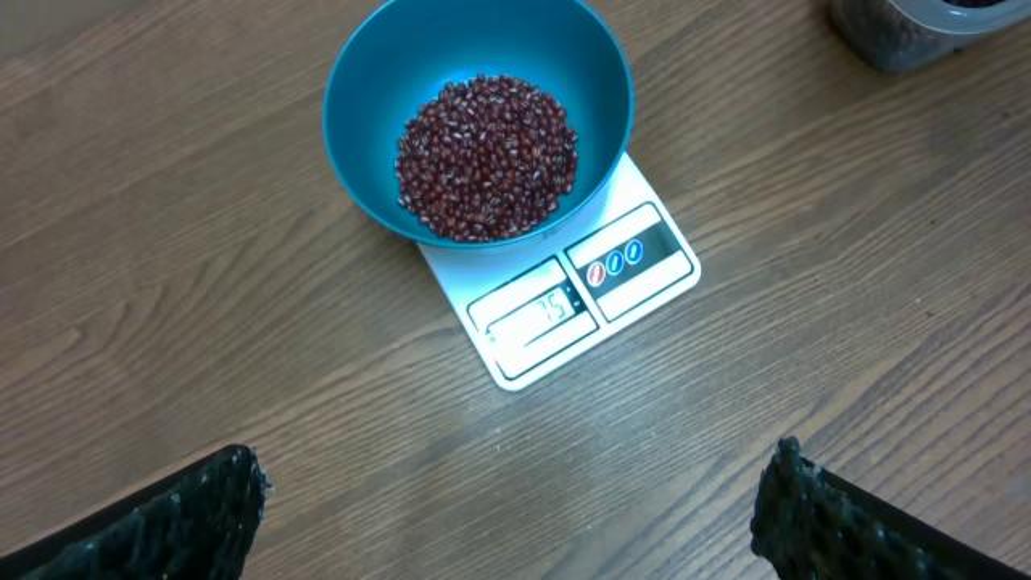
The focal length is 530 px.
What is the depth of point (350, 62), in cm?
29.5
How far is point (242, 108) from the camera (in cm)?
40.8
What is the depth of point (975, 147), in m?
0.363
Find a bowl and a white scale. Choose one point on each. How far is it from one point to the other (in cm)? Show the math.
Bowl: at (427, 42), depth ≈ 32.7 cm
White scale: at (550, 292), depth ≈ 33.7 cm
Gap across the image ≈ 17.5 cm
Depth gap = 33.7 - 32.7 = 1.0 cm
Total distance = √(gap across the image² + depth gap²) = √(17.5² + 1.0²) = 17.5 cm
